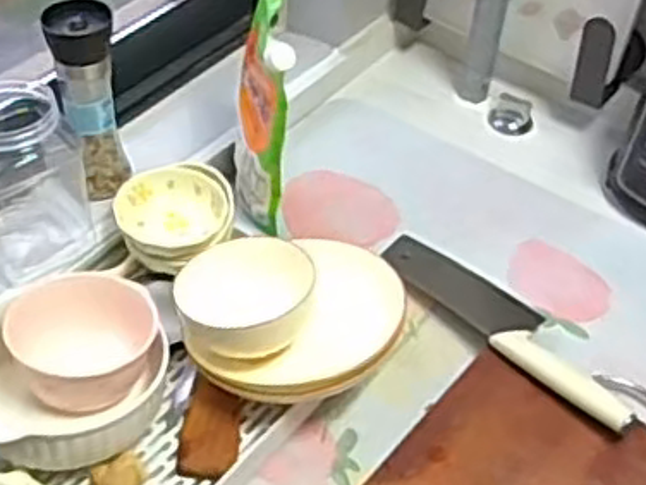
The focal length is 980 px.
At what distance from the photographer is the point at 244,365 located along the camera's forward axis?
0.765 m

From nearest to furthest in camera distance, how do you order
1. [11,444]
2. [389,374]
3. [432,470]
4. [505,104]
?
[11,444] < [432,470] < [389,374] < [505,104]

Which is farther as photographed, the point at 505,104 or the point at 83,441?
the point at 505,104

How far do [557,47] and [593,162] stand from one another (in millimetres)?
132

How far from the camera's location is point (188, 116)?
1.042 m

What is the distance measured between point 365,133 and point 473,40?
156 mm

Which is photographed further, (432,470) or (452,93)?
(452,93)

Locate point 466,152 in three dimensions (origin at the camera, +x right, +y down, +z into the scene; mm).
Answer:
(156, -99, 1086)

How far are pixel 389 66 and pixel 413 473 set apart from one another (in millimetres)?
609

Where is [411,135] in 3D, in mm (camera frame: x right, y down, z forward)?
(97, -119, 1097)

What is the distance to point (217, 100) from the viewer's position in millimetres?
1042

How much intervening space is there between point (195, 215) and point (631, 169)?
431 mm

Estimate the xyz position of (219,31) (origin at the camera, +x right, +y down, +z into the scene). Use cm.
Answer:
(-12.1, -24.5, 113.7)

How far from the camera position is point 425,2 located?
1148mm

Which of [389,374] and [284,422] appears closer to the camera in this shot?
[284,422]

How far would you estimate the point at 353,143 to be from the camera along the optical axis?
1105mm

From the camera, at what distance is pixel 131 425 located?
0.723 meters

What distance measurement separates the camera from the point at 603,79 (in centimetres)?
104.8

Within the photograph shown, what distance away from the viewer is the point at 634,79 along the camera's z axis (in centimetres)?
109.3

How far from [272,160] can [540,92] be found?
38.8cm

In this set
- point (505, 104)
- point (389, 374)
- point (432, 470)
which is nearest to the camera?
point (432, 470)

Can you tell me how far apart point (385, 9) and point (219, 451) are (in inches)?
24.02

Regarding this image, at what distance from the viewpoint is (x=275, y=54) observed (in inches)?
31.53
